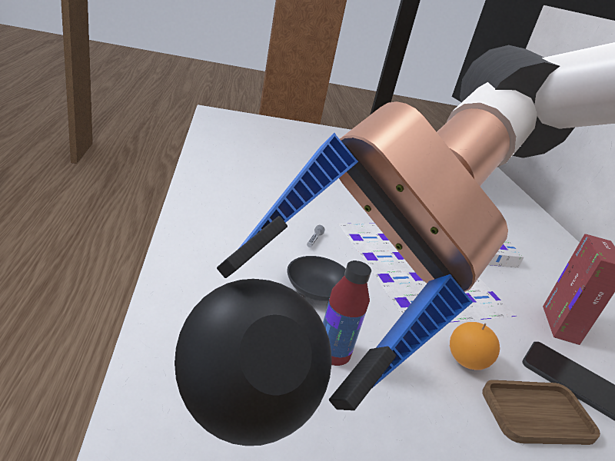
depth at the bolt located at (316, 235) ... 85 cm
3D dist the bolt located at (316, 235) to the bowl located at (315, 276) ... 11 cm
farther from viewpoint the surface at (319, 300) vs the surface at (385, 163) ... The surface at (319, 300)
which nearer the box located at (582, 290) or the surface at (423, 152) ... The surface at (423, 152)
camera-to-tray located at (540, 412) distance ... 60 cm
nearest pick (the bowl located at (315, 276), the surface at (82, 11)) ... The bowl located at (315, 276)
the surface at (602, 446) depth estimate ... 58 cm
the surface at (587, 309) depth from viewpoint ... 72 cm
